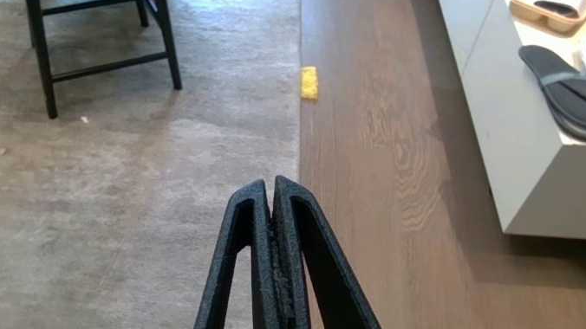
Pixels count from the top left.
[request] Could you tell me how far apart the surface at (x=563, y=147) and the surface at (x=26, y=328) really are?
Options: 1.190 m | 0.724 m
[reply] 1.190 m
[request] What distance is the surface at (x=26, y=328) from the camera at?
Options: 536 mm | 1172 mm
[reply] 1172 mm
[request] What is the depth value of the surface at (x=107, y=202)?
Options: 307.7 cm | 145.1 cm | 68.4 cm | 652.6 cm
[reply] 145.1 cm
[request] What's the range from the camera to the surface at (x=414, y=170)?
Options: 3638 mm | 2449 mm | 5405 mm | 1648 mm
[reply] 1648 mm
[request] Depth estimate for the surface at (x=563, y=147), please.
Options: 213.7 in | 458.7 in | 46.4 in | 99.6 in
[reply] 46.4 in
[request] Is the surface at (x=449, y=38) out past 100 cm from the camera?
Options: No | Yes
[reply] Yes
